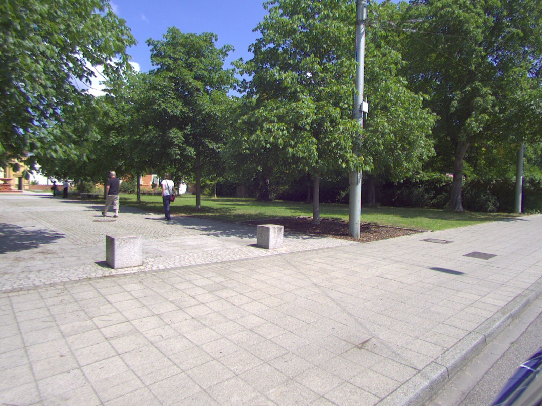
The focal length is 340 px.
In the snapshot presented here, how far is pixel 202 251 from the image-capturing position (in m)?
7.10

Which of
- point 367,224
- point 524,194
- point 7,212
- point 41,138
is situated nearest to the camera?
point 41,138

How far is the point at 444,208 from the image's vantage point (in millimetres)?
23359

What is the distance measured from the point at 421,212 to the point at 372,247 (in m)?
13.1

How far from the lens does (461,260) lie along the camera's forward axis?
277 inches

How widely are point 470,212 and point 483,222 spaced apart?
5600 mm

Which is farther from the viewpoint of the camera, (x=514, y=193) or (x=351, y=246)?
(x=514, y=193)

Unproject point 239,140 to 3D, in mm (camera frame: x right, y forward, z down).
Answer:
(-1048, 11063, -2001)

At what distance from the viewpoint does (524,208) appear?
22.2 m

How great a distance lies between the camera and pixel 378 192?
28.7 metres

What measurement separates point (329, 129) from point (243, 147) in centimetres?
278

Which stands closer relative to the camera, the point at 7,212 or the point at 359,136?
the point at 359,136

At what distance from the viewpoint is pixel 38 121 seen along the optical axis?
5.92 meters

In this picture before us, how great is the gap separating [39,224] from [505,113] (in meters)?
19.4

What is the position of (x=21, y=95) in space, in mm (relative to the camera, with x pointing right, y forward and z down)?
(-3745, 4916, -1545)

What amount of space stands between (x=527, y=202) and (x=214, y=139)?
20616 mm

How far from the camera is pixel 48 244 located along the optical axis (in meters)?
7.39

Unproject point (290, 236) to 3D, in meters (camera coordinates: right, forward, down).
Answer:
(0.57, 9.84, 0.94)

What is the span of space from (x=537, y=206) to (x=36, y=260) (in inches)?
1053

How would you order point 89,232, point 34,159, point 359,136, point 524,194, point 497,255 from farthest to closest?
point 524,194 → point 359,136 → point 89,232 → point 497,255 → point 34,159

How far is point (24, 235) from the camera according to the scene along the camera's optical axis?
842 centimetres

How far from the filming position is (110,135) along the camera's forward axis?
2245 centimetres

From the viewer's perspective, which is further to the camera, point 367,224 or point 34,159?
point 367,224
